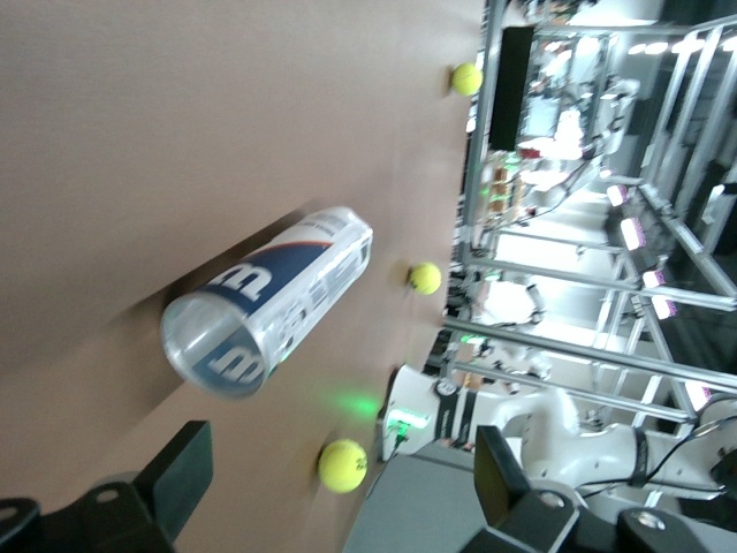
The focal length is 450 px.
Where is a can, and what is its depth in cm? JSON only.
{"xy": [257, 319], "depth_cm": 26.7}
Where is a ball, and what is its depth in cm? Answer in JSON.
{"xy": [343, 463], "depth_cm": 59.7}
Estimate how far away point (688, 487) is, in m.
0.779
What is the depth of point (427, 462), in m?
1.032
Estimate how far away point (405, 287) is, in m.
0.954
